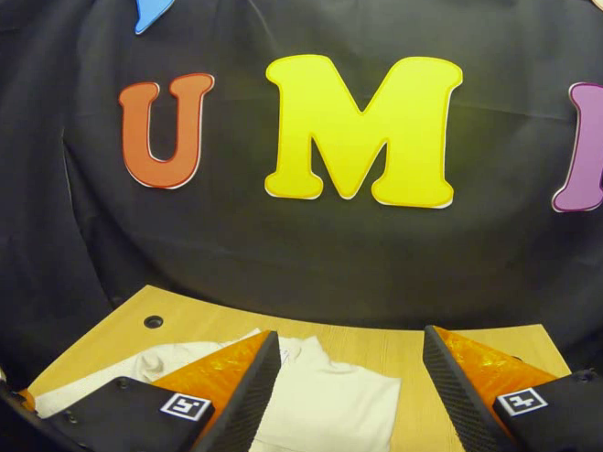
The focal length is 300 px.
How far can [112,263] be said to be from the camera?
870 millimetres

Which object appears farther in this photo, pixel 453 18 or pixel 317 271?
pixel 317 271

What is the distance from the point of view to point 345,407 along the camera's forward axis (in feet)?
1.444

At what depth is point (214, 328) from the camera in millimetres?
683

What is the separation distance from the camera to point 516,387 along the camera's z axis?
0.070 m

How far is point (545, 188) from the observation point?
0.436 metres

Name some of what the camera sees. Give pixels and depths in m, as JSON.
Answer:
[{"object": "garment", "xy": [331, 414], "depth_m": 0.424}]

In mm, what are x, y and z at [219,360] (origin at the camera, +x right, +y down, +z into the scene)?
(-40, 70, 119)

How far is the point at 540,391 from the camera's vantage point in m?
0.057

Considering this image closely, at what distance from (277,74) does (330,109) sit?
0.454ft

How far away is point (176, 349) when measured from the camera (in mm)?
581

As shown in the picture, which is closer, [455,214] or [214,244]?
[455,214]

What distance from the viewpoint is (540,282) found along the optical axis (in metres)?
0.521

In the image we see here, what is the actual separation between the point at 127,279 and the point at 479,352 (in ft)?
3.389

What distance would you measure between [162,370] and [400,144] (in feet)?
2.337

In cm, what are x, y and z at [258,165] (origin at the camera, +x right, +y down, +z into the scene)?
(-9.1, -13.9, 59.2)

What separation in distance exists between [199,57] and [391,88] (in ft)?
1.456

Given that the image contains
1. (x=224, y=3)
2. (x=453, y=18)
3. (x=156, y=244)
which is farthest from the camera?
(x=156, y=244)
